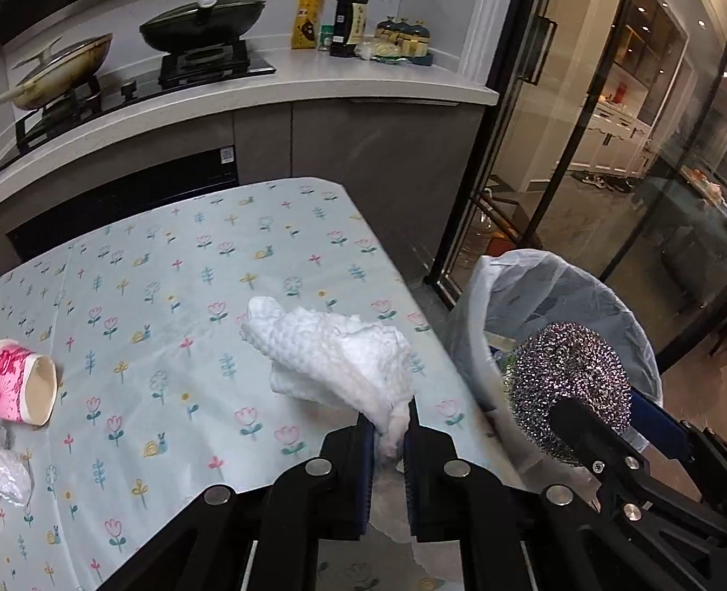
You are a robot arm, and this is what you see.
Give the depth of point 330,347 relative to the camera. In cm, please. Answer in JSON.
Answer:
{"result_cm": 11.5}
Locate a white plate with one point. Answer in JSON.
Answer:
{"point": null}
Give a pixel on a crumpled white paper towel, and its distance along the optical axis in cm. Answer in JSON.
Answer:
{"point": [332, 355], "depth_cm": 11.3}
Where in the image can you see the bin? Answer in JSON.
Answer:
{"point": [549, 289]}
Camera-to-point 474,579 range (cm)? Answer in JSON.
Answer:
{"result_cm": 3.9}
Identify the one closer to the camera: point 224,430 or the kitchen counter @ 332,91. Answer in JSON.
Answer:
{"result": "point 224,430"}
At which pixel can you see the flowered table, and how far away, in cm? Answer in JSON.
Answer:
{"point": [170, 289], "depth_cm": 26.2}
